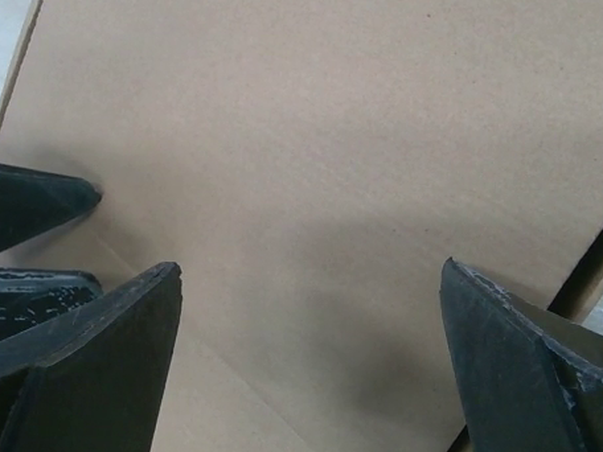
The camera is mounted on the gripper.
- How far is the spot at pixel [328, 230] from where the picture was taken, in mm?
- 171 millimetres
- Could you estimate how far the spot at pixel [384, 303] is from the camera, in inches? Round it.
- 6 inches
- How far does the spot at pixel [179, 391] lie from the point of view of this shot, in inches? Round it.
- 8 inches
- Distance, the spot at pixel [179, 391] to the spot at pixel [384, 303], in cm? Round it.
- 9 centimetres
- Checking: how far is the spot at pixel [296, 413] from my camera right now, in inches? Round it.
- 7 inches
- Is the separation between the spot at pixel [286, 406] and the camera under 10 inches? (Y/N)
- Y
